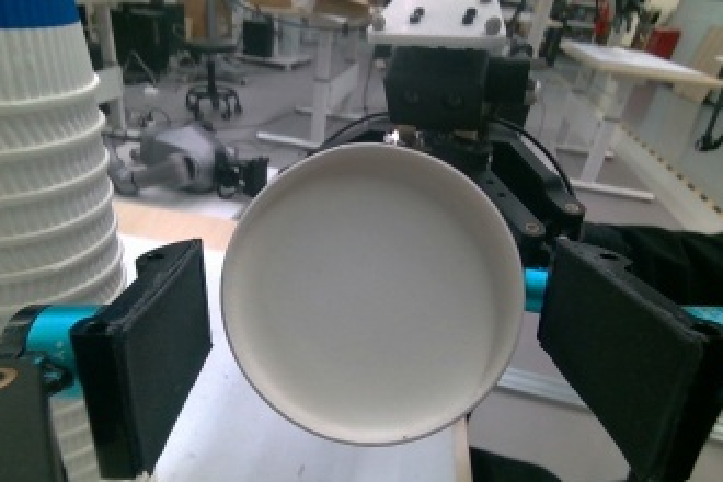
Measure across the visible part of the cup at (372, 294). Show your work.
Physical span ~ 5.5 cm
Edge pixels: (222, 294), (522, 294)
Apparent span = 522 - 222 = 300 px
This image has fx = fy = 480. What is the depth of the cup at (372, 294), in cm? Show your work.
Distance = focal length * physical span / apparent span = 480 * 5.5 / 300 = 8.8 cm
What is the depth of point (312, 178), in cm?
9.2
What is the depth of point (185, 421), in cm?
37.1
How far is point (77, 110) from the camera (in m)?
0.17
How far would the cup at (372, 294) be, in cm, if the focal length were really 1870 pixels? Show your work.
Distance = focal length * physical span / apparent span = 1870 * 5.5 / 300 = 34.3 cm
